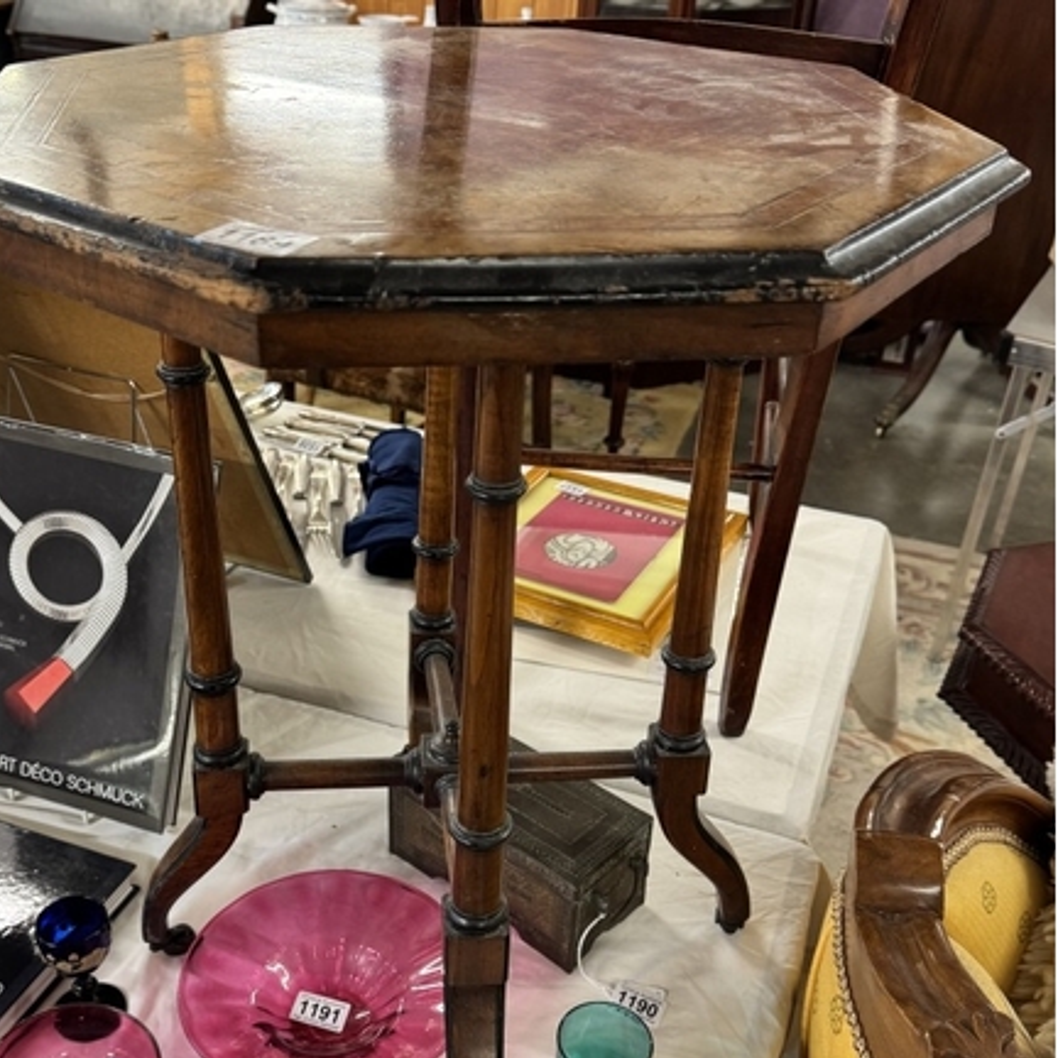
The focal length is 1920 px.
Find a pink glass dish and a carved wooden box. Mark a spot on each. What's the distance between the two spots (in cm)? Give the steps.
Pink glass dish: pixel (319, 988), depth ≈ 133.7 cm
Carved wooden box: pixel (549, 858), depth ≈ 133.6 cm
Gap in the image plane ≈ 18.4 cm
Depth gap = 133.7 - 133.6 = 0.1 cm
Total distance = sqrt(gap in the image plane^2 + depth gap^2) = sqrt(18.4^2 + 0.1^2) = 18.4 cm
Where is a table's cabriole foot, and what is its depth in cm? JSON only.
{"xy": [476, 1051], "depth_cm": 120.1}
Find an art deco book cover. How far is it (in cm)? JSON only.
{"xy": [62, 623], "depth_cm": 145.9}
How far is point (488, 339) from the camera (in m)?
0.92
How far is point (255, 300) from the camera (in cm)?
90.4
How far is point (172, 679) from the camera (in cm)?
142.9
